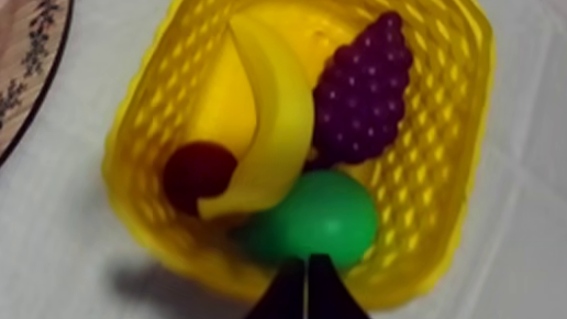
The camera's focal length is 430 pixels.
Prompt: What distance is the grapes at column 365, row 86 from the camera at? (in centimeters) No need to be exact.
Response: 27

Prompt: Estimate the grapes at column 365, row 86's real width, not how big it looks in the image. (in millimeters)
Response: 57

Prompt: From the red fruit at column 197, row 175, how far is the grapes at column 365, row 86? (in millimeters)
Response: 117

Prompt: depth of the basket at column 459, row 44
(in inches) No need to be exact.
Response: 10

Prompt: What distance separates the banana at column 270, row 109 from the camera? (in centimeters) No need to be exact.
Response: 27

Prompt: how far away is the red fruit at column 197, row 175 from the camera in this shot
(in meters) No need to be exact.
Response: 0.24

